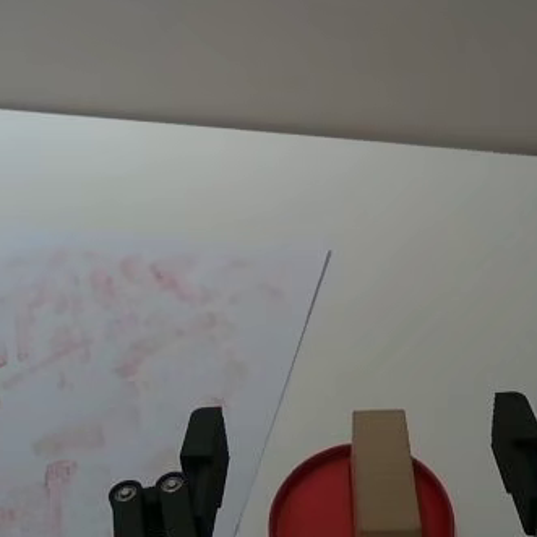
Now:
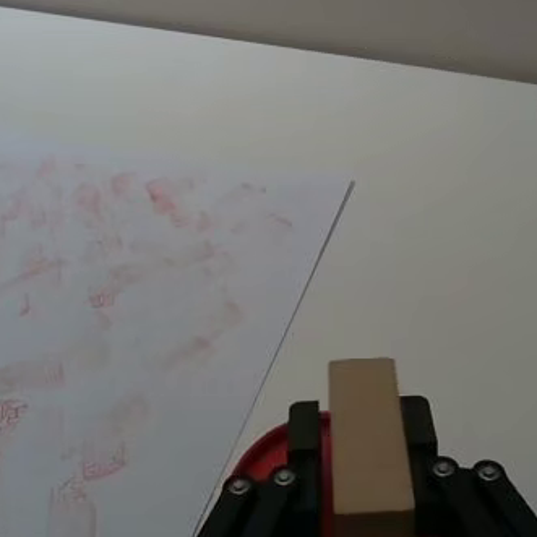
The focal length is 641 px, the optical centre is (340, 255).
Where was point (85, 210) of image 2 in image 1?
[101, 293]
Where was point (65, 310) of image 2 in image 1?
[96, 382]
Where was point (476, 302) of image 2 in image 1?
[441, 347]
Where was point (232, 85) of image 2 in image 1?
[217, 170]
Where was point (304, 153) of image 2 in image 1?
[285, 228]
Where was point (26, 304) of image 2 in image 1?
[62, 379]
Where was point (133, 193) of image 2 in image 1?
[142, 275]
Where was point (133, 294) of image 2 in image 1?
[153, 363]
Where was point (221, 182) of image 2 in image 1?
[217, 259]
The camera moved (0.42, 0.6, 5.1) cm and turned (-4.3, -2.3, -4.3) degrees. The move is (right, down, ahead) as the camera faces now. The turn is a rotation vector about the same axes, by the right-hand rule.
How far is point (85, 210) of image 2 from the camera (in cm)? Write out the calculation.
In image 1: (101, 293)
Lens distortion: small
Without the rotation = (101, 293) rotated by (4.3, 2.3, 4.3) degrees = (130, 228)
Disparity in x = 130 - 85 = 45 px
Pixels from centre = 130 - 340 = -210 px
Depth = (focal length * move right - pixels from centre * move ahead) / disparity = (641 * 0.42 - (-210) * 5.1) / 45 = (269.22 - (-1071)) / 45 = 1340.22 / 45 = 29.8 cm
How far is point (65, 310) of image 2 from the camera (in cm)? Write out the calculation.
In image 1: (96, 382)
Lens distortion: small
Without the rotation = (96, 382) rotated by (4.3, 2.3, 4.3) degrees = (121, 314)
Disparity in x = 121 - 65 = 56 px
Pixels from centre = 121 - 340 = -219 px
Depth = (focal length * move right - pixels from centre * move ahead) / disparity = (641 * 0.42 - (-219) * 5.1) / 56 = (269.22 - (-1116.9)) / 56 = 1386.12 / 56 = 24.8 cm
